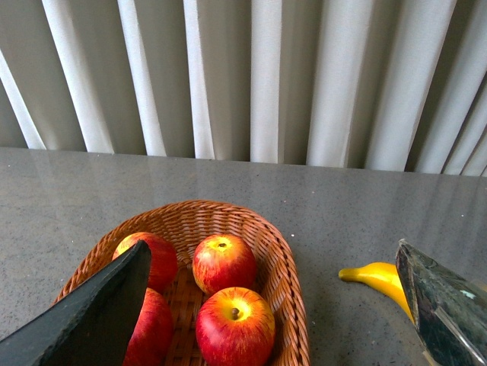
Question: Should the end effector go left or right so it's aligned with the wicker basket at <185, 223>? Reply in plain English.
Answer: Hmm, left.

Question: Give the fingertip-relative position of the apple at <236, 323>, gripper frame. (in cm) Reply in plain English.
Answer: The move is 1.4 centimetres left, 15.6 centimetres down and 8.5 centimetres forward.

Question: After a 16 centimetres push forward along its pointing axis, is the end effector still shy of the wicker basket at <185, 223>? Return a boolean.
Answer: True

